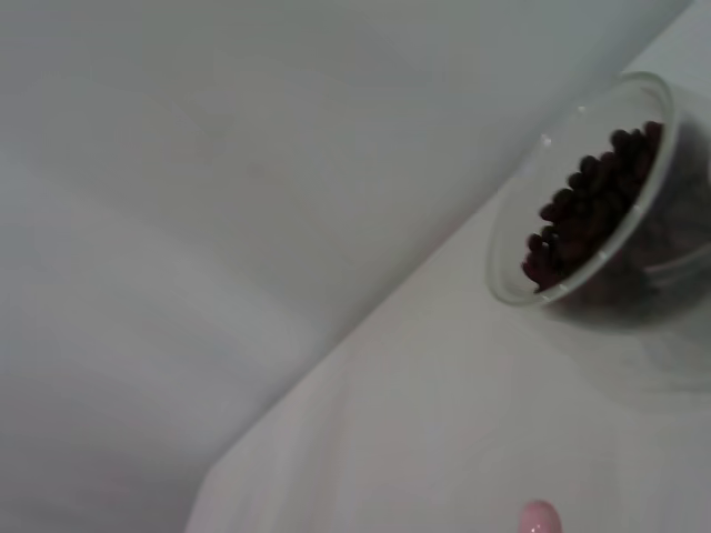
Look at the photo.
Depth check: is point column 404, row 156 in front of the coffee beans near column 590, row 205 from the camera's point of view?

No

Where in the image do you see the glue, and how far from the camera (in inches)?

I can't tell, because I don't see any glue.

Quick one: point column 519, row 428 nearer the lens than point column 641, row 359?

No

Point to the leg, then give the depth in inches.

I'd need a view that shows the leg, and this one doesn't.

